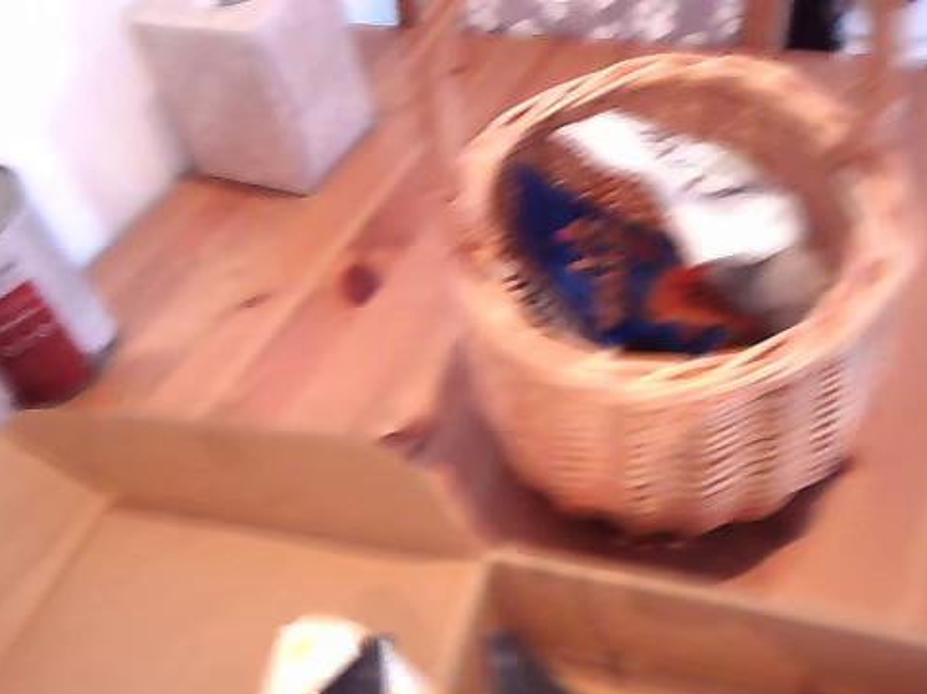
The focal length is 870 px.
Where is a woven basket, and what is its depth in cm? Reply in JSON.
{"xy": [652, 443], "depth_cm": 35.4}
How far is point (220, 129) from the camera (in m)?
0.633
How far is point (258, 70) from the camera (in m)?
0.568
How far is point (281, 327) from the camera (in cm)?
56.0
